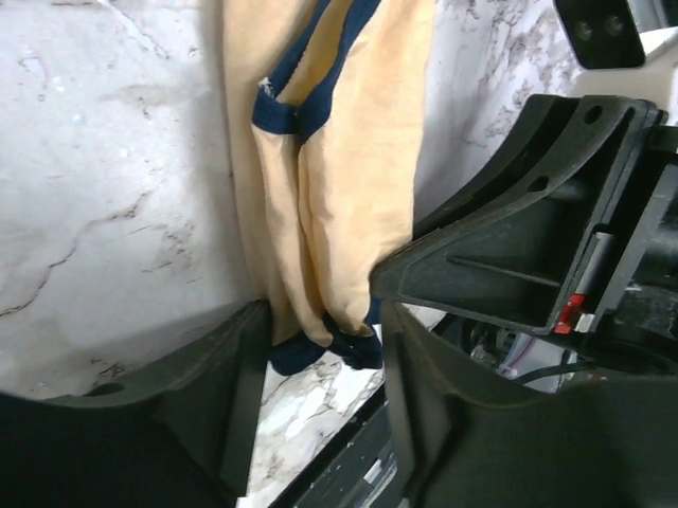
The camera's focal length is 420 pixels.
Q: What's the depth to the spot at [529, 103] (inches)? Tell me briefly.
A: The spot at [529, 103] sits 7.8 in from the camera.
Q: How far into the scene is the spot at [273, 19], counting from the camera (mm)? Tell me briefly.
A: Seen from the camera, the spot at [273, 19] lies at a depth of 115 mm.
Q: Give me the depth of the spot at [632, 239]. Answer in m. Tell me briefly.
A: Measured from the camera, the spot at [632, 239] is 0.161 m away.
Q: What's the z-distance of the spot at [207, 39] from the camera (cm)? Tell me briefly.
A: The distance from the camera to the spot at [207, 39] is 11.1 cm.
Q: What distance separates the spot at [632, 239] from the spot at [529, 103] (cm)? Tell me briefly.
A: Measured in 3D, the distance from the spot at [632, 239] to the spot at [529, 103] is 8.1 cm.
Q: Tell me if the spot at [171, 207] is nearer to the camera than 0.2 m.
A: yes
